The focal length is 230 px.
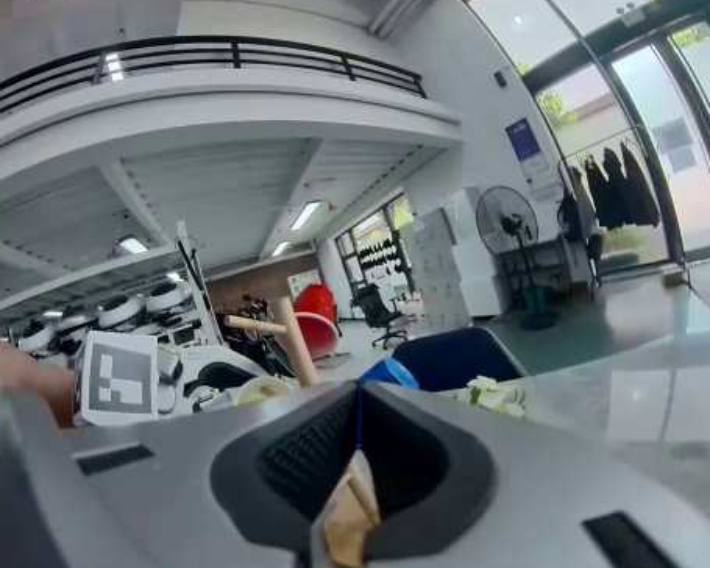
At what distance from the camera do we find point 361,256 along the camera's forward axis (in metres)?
4.987

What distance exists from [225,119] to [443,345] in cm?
190.2

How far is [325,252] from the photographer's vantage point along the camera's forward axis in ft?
16.891

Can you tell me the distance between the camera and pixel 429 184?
3422mm

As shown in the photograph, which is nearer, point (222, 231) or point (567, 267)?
point (567, 267)

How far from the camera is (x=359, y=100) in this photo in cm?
190.3

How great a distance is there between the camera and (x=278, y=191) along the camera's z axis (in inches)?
128.14

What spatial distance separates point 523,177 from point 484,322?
188.4 cm

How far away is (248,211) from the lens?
3552 mm

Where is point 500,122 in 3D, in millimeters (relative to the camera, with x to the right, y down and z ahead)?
(1788, -1981, 2207)

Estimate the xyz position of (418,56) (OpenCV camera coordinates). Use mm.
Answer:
(975, -3563, 2658)

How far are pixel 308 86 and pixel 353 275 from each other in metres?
3.816

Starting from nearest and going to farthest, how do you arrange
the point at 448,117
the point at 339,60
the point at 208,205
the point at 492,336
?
the point at 492,336 → the point at 339,60 → the point at 448,117 → the point at 208,205

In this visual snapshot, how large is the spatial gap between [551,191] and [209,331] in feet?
11.213

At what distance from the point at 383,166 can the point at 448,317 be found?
2.670m

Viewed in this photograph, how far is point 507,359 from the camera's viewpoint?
0.508 m

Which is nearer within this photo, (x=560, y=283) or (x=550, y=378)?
(x=550, y=378)

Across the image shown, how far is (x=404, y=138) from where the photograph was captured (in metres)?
2.348

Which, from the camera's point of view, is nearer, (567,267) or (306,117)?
(306,117)

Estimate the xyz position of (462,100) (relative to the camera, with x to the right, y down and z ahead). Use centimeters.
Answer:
(145.6, -249.0, 246.5)

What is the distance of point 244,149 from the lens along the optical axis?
2067 millimetres

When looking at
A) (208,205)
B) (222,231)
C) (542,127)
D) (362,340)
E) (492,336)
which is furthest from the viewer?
(362,340)

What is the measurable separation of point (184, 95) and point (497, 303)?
363.8 centimetres
